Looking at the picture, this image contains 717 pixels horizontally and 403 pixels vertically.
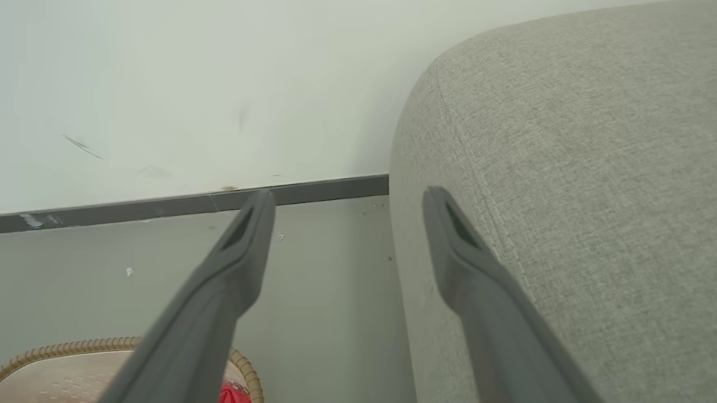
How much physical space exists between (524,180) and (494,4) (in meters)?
0.305

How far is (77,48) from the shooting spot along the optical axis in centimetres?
40.8

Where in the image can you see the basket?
[70,362]

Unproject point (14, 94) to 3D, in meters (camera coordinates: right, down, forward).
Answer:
(-0.454, -0.141, 0.445)

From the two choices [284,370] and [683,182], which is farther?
[284,370]

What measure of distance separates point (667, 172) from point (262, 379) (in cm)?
44.2

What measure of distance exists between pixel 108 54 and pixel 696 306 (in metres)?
0.542

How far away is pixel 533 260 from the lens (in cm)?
16.1

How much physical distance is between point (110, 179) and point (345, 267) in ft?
1.321

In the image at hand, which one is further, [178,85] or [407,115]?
[178,85]

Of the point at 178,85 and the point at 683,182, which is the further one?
the point at 178,85

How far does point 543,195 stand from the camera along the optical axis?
0.173m

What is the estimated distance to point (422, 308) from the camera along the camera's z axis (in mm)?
231

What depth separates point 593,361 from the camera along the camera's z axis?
13.1 centimetres

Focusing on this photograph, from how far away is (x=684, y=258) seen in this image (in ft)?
0.446

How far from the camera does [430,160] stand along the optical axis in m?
0.246

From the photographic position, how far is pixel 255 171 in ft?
1.876

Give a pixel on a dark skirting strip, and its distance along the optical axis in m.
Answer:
(109,210), 0.620 m

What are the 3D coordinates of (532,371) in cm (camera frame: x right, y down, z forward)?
(2.8, 2.8, 6.4)
